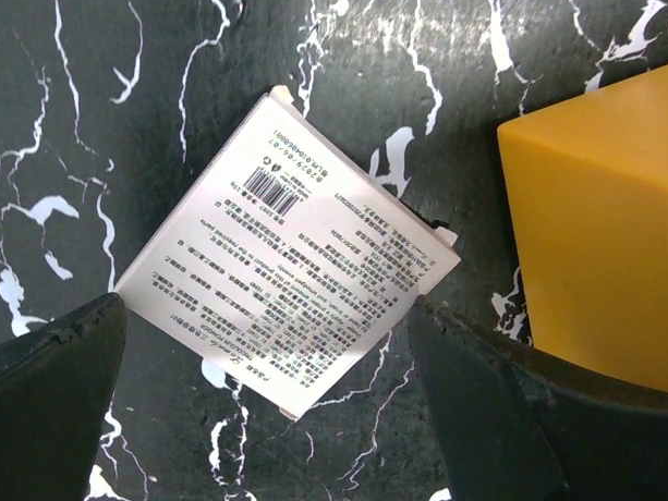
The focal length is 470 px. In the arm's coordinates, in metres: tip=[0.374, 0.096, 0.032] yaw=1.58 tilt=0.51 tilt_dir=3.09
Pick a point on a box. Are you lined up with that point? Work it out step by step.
Box: pixel (627, 229)
Spot straight below the gripper: (266, 300)
Error right in the picture ≈ 0.077 m
Error up in the picture ≈ 0.037 m
Picture right, in the arm's axes = (cos(yaw), sin(yaw)) = (cos(1.58), sin(1.58)) = (-0.009, 1.000)
Picture up, in the arm's axes = (-sin(yaw), cos(yaw)) = (-1.000, -0.009)
Move = error right × picture right + error up × picture up = 0.077 × (-0.009, 1.000) + 0.037 × (-1.000, -0.009) = (-0.038, 0.077) m
New position = tip + move = (0.374, 0.096) + (-0.038, 0.077) = (0.336, 0.173) m
Length of the move = √((-0.038)² + 0.077²) = 0.086 m
Lined up (within 0.02 m)? 0.086 ≥ 0.02, so no
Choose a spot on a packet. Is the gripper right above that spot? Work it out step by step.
Packet: pixel (289, 256)
Spot straight below the gripper: (266, 300)
Error right in the picture ≈ 0.007 m
Error up in the picture ≈ 0.017 m
Picture right, in the arm's axes = (cos(yaw), sin(yaw)) = (cos(1.58), sin(1.58)) = (-0.009, 1.000)
Picture up, in the arm's axes = (-sin(yaw), cos(yaw)) = (-1.000, -0.009)
Move = error right × picture right + error up × picture up = 0.007 × (-0.009, 1.000) + 0.017 × (-1.000, -0.009) = (-0.017, 0.007) m
New position = tip + move = (0.374, 0.096) + (-0.017, 0.007) = (0.357, 0.103) m
Length of the move = √((-0.017)² + 0.007²) = 0.018 m
Lined up (within 0.02 m)? 0.018 < 0.02, so yes
